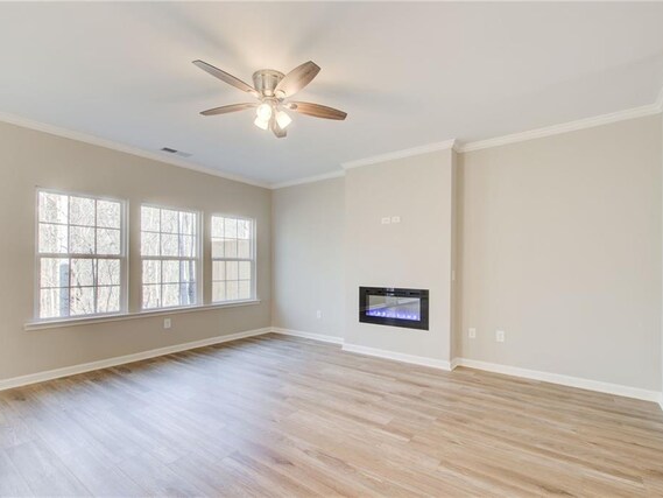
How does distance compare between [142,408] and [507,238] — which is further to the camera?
[507,238]

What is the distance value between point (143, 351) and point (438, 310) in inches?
151

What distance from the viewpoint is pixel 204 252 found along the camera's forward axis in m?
5.31

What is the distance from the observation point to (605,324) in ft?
11.1

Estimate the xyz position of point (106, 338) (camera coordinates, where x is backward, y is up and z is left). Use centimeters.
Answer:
(-422, -109, 274)

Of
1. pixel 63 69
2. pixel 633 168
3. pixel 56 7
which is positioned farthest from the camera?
pixel 633 168

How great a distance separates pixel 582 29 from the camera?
211 centimetres

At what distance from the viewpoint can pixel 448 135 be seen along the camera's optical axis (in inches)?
155

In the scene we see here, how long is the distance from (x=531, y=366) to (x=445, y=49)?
3339mm

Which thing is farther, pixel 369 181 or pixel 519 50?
pixel 369 181

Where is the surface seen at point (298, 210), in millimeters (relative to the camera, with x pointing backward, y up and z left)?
(-5999, 671, 566)

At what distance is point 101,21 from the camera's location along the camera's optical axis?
2099 millimetres

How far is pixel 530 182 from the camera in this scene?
3.80m

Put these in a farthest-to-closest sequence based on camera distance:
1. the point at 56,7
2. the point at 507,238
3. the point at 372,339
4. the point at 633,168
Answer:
1. the point at 372,339
2. the point at 507,238
3. the point at 633,168
4. the point at 56,7

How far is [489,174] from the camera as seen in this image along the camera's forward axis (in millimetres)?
4082

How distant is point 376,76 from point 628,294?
3120mm

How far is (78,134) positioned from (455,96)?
4085mm

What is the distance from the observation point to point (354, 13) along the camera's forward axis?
6.57 feet

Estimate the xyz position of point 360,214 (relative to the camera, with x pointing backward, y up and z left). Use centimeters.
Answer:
(-491, 50, -42)

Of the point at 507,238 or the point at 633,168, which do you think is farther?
the point at 507,238

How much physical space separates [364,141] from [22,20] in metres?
3.05

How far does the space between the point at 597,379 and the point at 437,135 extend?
3020 millimetres

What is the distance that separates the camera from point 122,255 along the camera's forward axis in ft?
14.5
